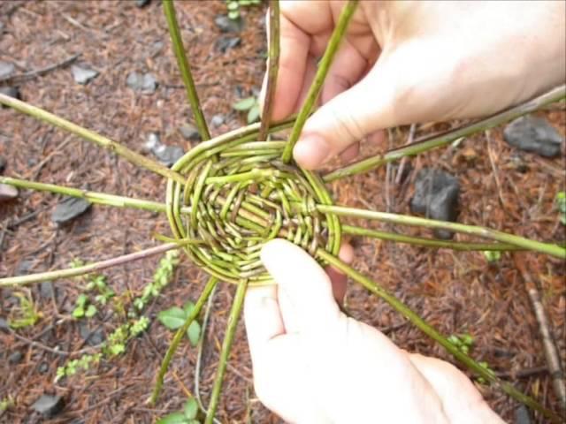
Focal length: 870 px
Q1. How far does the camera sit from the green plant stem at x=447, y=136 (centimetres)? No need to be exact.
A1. roughly 45 cm

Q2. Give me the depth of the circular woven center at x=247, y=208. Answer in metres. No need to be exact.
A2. roughly 0.48 m

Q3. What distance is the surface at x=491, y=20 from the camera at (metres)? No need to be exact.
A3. roughly 0.46 m

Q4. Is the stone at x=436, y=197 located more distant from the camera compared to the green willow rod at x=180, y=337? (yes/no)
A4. yes

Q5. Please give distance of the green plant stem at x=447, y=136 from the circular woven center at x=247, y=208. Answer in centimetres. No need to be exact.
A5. roughly 11 cm

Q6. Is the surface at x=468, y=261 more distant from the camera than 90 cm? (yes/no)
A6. no

